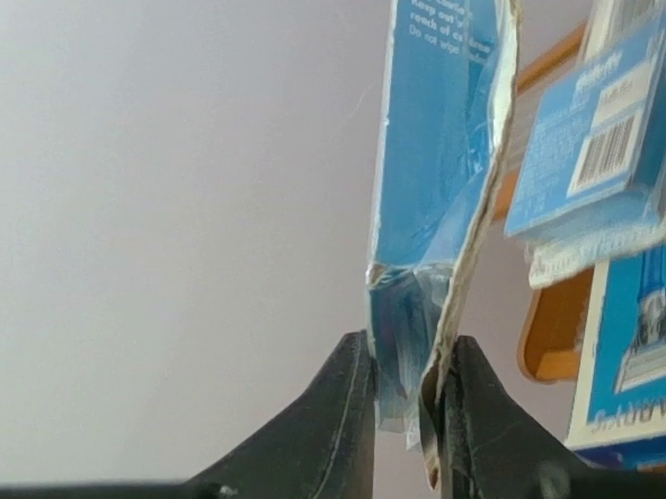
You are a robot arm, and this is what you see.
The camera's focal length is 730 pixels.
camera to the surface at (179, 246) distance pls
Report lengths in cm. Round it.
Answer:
Roughly 63 cm from the viewpoint.
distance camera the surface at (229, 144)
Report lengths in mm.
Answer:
604 mm.
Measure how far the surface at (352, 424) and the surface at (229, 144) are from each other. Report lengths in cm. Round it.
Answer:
About 53 cm apart.
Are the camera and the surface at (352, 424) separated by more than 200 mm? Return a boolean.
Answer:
false
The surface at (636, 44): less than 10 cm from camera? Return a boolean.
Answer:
false
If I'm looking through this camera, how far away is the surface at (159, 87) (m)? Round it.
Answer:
About 0.59 m.
